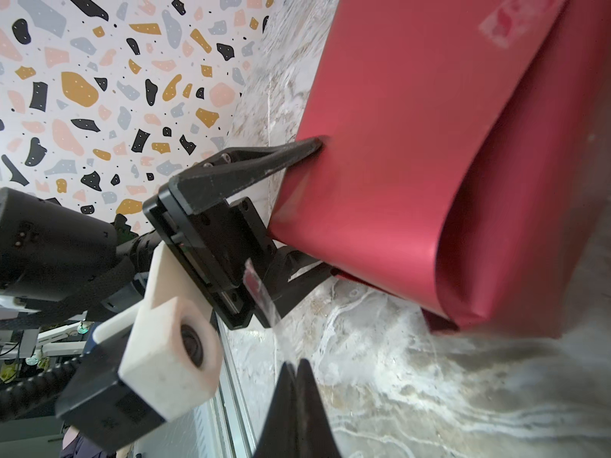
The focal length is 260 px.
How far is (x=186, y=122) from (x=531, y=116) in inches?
27.59

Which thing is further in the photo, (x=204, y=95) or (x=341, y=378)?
(x=204, y=95)

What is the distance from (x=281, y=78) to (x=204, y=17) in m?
0.323

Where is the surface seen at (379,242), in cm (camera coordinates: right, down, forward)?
(2.4, 0.4, 8.4)

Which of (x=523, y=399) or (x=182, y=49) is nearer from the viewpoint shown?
(x=523, y=399)

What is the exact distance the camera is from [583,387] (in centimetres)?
10.2

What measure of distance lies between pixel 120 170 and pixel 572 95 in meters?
0.754

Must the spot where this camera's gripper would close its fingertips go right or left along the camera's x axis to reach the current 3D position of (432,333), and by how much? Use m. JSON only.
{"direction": "right", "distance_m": 0.076}

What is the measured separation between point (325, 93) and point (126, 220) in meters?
0.693

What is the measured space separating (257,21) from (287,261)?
2.163 feet

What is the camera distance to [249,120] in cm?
50.2

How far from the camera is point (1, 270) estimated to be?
0.128 m

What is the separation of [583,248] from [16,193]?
0.281 meters

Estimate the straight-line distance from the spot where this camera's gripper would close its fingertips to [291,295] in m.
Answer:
0.071

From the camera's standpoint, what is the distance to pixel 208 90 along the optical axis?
0.624m

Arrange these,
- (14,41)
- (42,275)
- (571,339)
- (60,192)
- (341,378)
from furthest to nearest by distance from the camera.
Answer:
(60,192), (14,41), (341,378), (42,275), (571,339)

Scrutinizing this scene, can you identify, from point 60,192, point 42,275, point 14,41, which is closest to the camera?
point 42,275

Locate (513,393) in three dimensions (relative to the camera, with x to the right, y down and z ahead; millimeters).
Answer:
(90, 67, 116)

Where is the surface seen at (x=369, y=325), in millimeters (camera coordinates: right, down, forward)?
(44, 63, 181)

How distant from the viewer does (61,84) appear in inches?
19.89

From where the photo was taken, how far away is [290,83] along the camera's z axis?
0.388 m

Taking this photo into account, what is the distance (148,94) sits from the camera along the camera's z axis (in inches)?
22.65

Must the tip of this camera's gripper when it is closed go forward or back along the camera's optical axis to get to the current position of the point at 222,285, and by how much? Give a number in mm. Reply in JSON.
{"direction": "forward", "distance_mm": 62}

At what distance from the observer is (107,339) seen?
10.1 centimetres

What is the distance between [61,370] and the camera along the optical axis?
10.6 cm

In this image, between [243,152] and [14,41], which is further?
[14,41]

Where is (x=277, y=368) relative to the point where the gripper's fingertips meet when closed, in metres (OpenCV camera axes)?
(-0.023, 0.078, 0.155)
